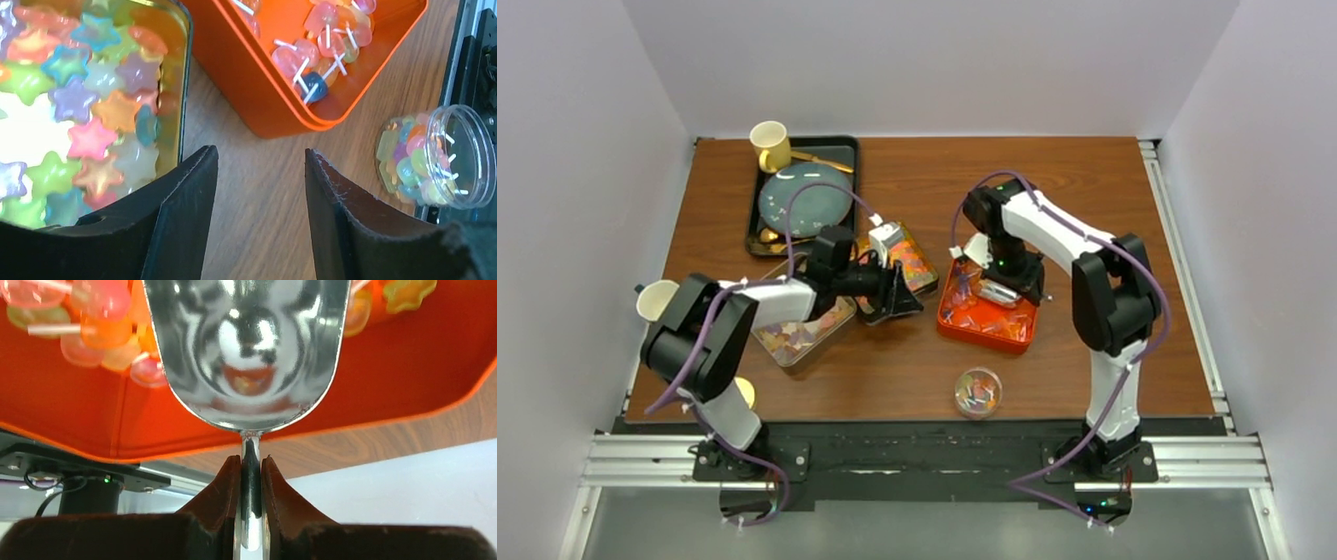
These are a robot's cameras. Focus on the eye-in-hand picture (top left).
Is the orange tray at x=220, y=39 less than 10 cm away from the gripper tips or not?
yes
